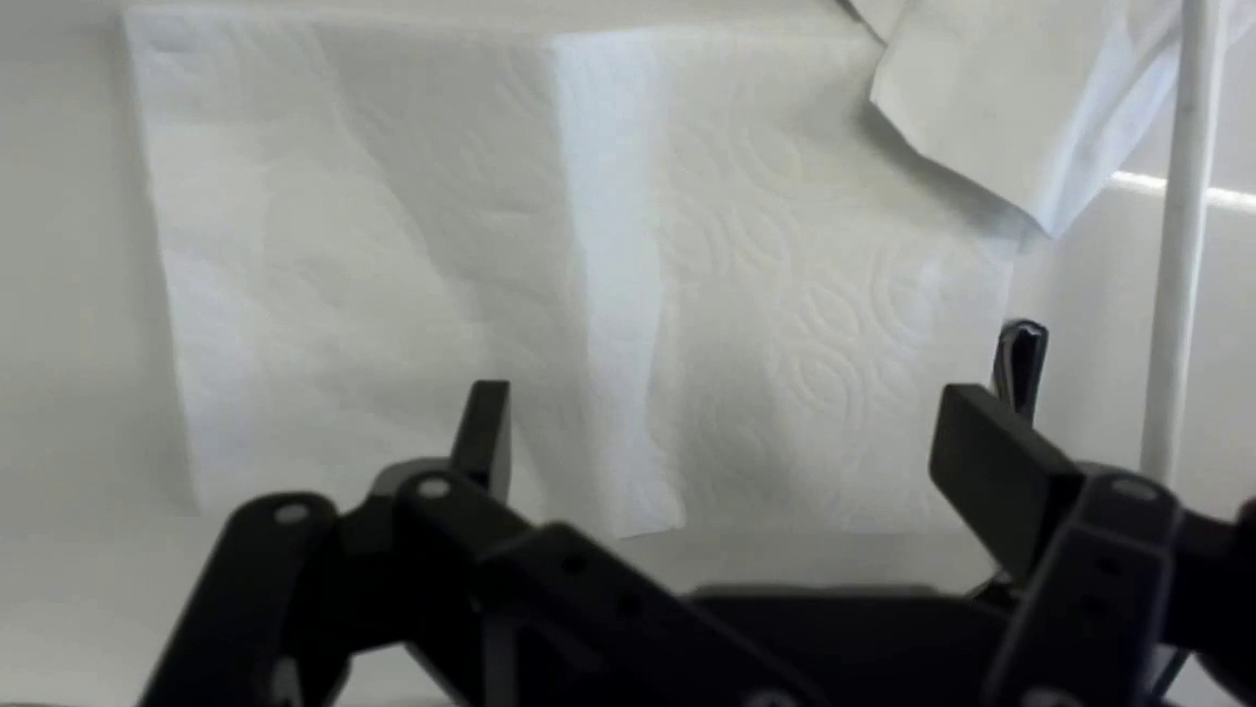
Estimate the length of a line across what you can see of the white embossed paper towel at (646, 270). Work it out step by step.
Physical size ≈ 27.9 cm
Edges: (166, 272), (1010, 270)
Apparent size = √((1010 − 166)² + (272 − 270)²) = 844 px
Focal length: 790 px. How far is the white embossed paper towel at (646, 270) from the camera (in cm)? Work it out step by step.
Depth = focal length × physical size / apparent size = 790 × 27.9 / 844 = 26.1 cm
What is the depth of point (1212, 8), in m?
0.232
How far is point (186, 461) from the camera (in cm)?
28.5
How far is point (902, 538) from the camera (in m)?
0.317
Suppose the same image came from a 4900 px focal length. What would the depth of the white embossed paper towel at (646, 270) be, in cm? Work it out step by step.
Depth = focal length × physical size / apparent size = 4900 × 27.9 / 844 = 162.0 cm
